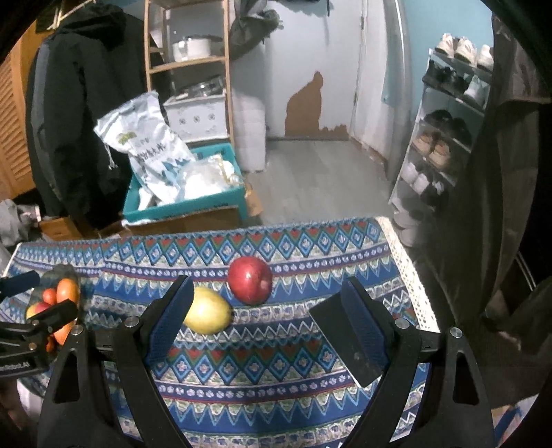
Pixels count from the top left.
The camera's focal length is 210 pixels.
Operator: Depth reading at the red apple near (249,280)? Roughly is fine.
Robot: About 29 centimeters.
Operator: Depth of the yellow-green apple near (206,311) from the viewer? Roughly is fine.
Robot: About 26 centimeters.
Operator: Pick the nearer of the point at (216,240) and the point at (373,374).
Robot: The point at (373,374).
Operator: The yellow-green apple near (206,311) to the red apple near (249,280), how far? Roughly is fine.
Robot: About 7 centimeters.
